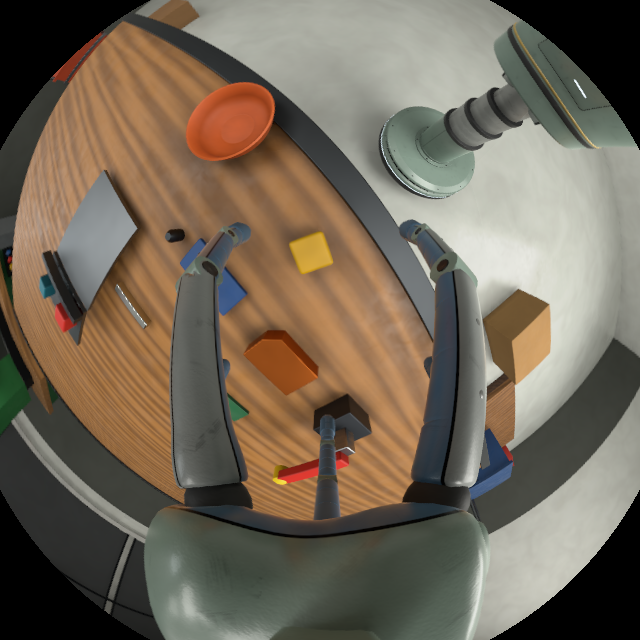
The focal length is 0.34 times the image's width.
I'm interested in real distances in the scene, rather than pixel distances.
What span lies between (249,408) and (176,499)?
3.809ft

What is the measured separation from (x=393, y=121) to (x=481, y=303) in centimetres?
116.9

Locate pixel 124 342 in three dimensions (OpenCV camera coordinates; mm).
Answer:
(-396, 46, 315)

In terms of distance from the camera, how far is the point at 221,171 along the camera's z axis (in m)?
0.210

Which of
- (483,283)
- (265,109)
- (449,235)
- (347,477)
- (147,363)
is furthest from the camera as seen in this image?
(483,283)

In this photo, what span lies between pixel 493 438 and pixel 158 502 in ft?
12.874

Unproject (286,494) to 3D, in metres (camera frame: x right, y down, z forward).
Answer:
(-0.105, 0.547, 0.526)

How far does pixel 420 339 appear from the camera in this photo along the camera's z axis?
298 mm

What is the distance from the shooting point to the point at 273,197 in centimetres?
22.7

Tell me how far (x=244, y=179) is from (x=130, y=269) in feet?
0.793

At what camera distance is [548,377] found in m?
1.449

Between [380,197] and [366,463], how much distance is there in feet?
3.603

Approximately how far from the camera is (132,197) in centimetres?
21.1

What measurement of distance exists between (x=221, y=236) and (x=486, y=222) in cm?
144.9

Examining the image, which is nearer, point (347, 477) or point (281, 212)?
point (281, 212)

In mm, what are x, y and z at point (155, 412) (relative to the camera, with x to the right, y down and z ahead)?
(-402, 226, 393)

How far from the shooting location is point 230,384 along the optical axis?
338 millimetres

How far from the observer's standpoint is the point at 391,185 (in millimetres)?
915

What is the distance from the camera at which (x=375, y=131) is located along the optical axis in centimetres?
79.4

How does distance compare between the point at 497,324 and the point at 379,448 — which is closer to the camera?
the point at 379,448

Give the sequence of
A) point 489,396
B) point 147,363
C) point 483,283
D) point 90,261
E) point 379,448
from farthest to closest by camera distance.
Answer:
point 489,396 → point 483,283 → point 379,448 → point 147,363 → point 90,261

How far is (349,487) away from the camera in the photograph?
0.493 metres
